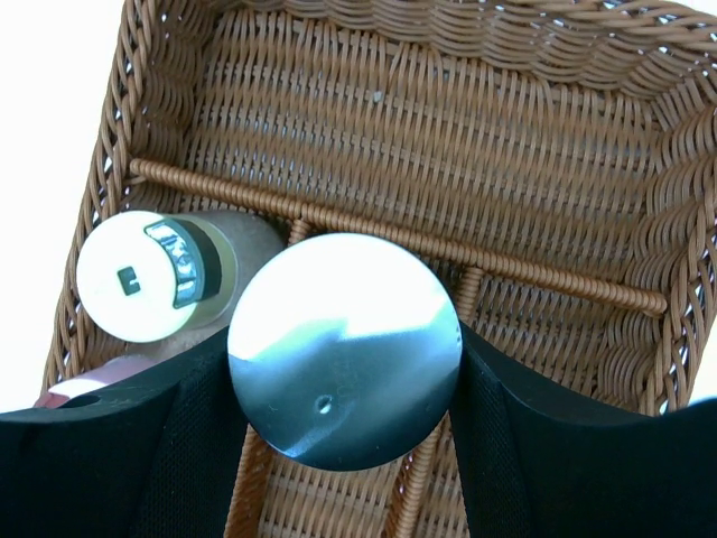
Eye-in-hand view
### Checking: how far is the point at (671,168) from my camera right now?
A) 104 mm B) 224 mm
B

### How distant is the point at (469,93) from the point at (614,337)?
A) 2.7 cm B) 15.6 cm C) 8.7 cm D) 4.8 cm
B

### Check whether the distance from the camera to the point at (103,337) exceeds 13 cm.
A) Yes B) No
A

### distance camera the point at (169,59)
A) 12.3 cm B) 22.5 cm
B

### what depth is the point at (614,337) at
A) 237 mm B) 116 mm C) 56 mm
A

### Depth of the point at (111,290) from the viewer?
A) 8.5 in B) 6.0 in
B

